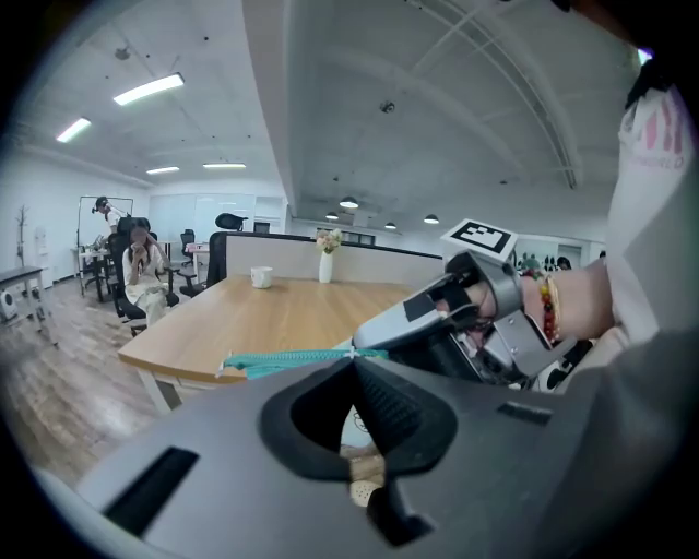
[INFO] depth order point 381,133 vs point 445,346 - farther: Point 381,133
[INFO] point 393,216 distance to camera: 21.1 feet
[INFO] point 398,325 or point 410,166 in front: Point 398,325
